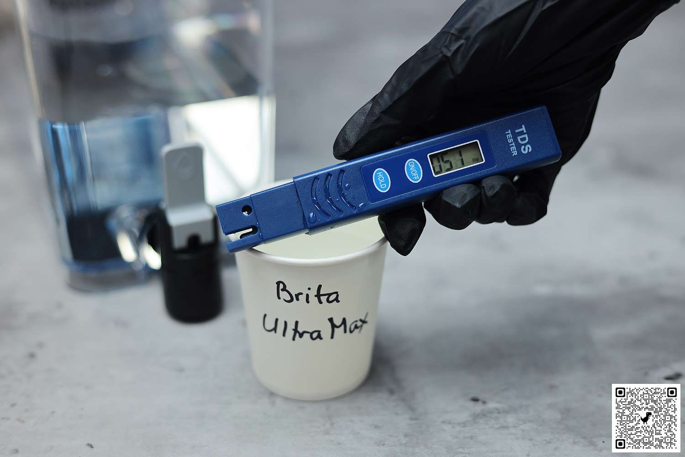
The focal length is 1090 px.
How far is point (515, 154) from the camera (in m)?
0.460
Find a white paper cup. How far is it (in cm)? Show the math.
Location: (313, 310)
Opposite edges: (291, 397), (335, 229)
Apparent span = √((335 − 291)² + (397 − 229)²) = 174 px
Physical span ≈ 7.8 cm
Depth = focal length × physical span ÷ apparent span = 1090 × 7.8 ÷ 174 = 48.9 cm
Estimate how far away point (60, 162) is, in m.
0.563
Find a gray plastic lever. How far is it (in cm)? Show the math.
Location: (186, 194)
Opposite edges: (179, 145), (186, 246)
Apparent span = √((186 − 179)² + (246 − 145)²) = 101 px
Physical span ≈ 5.0 cm
Depth = focal length × physical span ÷ apparent span = 1090 × 5.0 ÷ 101 = 54.0 cm
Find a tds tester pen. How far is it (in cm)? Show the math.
Location: (392, 180)
Opposite edges: (222, 227), (553, 131)
Apparent span = √((553 − 222)² + (227 − 131)²) = 345 px
Physical span ≈ 14.4 cm
Depth = focal length × physical span ÷ apparent span = 1090 × 14.4 ÷ 345 = 45.5 cm
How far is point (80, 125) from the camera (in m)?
0.560
